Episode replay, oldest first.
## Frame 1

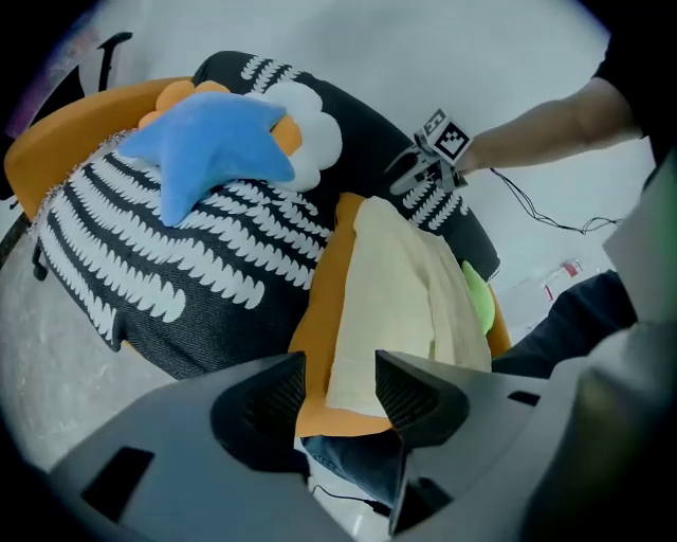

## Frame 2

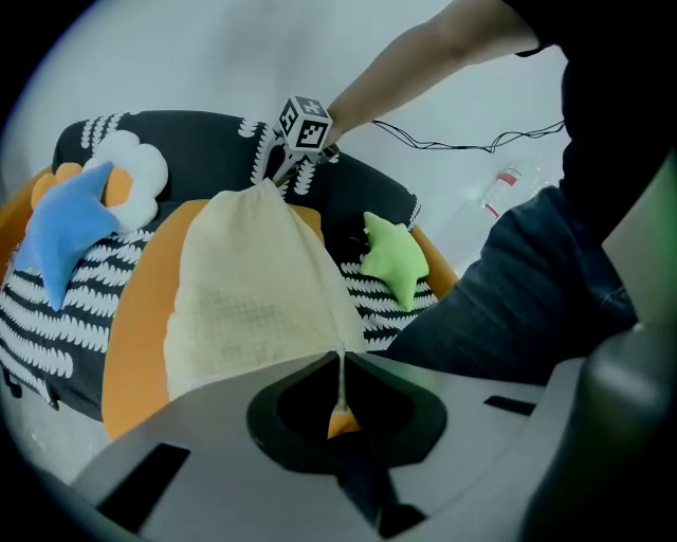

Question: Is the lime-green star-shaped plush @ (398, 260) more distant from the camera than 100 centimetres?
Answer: No

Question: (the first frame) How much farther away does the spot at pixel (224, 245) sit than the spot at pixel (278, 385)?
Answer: The distance from the camera to the spot at pixel (224, 245) exceeds that to the spot at pixel (278, 385) by 13.0 centimetres.

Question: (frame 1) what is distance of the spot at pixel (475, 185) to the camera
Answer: The spot at pixel (475, 185) sits 45.5 centimetres from the camera.

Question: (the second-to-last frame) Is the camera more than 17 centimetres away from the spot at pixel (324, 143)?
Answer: Yes

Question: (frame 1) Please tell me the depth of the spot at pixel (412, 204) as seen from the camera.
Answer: Relative to the camera, the spot at pixel (412, 204) sits at a depth of 49.5 centimetres.

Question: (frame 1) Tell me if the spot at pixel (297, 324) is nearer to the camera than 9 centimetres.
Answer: No

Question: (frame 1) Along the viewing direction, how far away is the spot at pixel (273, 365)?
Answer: The spot at pixel (273, 365) is at a depth of 7.0 centimetres.

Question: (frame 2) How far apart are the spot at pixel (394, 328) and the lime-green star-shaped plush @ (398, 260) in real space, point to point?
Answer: From the spot at pixel (394, 328) to the lime-green star-shaped plush @ (398, 260) it is 20.9 centimetres.

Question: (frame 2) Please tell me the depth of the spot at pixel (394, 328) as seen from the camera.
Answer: From the lens, the spot at pixel (394, 328) is about 41.9 centimetres away.

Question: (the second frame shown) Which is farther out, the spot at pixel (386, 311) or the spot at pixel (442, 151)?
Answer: Of the spot at pixel (386, 311) and the spot at pixel (442, 151), the one sitting further away is the spot at pixel (442, 151).

